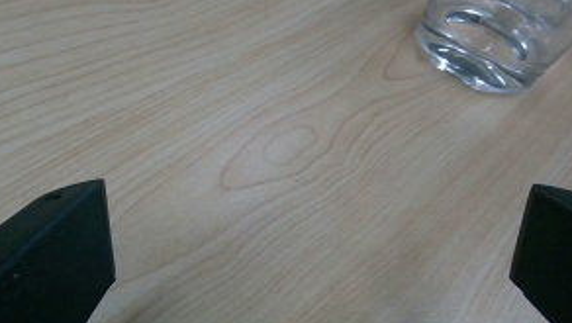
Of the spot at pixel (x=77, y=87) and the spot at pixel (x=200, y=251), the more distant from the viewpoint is the spot at pixel (x=77, y=87).
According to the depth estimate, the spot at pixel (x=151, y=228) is 122 millimeters from the camera.
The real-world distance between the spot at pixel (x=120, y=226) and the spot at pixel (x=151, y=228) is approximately 9 millimeters.
